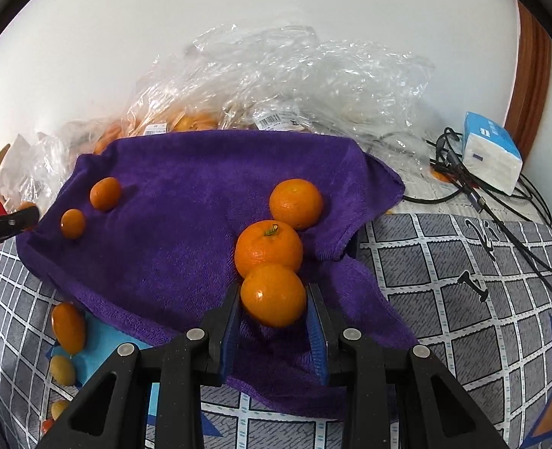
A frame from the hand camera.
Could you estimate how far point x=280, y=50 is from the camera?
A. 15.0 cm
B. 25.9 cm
B
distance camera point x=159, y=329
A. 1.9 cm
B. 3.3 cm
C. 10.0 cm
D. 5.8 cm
C
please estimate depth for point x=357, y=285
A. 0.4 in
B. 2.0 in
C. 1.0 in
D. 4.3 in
D
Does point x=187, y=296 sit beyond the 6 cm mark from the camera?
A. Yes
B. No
A
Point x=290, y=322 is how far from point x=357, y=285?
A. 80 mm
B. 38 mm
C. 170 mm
B
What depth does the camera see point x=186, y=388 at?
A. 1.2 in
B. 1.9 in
B
